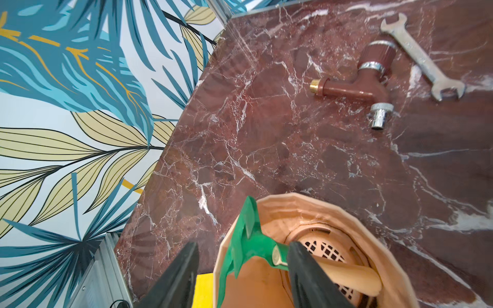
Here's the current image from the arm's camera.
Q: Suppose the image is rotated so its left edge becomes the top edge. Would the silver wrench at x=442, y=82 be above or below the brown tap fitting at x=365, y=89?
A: below
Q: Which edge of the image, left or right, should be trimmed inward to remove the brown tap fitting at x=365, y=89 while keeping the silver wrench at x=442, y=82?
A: left
